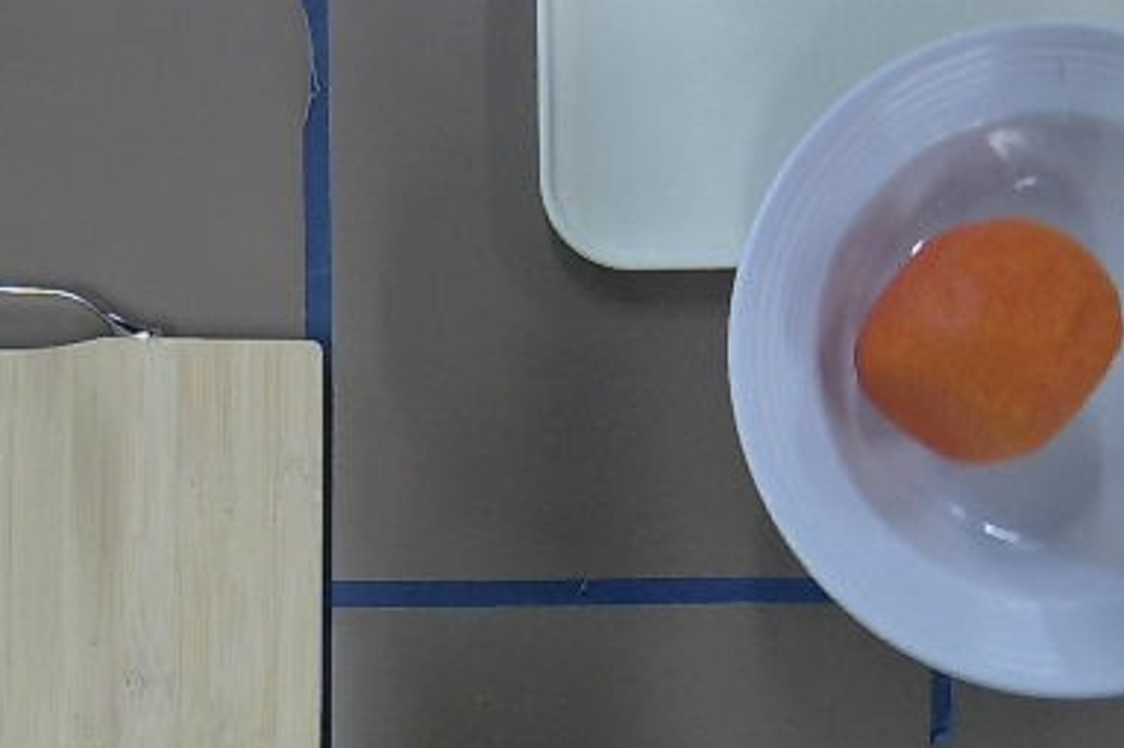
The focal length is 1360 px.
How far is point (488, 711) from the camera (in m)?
0.52
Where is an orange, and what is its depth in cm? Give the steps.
Pixel: (990, 335)
Opposite edges: (901, 270), (1082, 405)
Size in the image = √((1082 − 901)² + (405 − 270)²) = 226 px
Actual size ≈ 7.3 cm
Depth = focal length × actual size ÷ size in the image = 1360 × 7.3 ÷ 226 = 43.9 cm
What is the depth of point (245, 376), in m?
0.50
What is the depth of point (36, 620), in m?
0.50
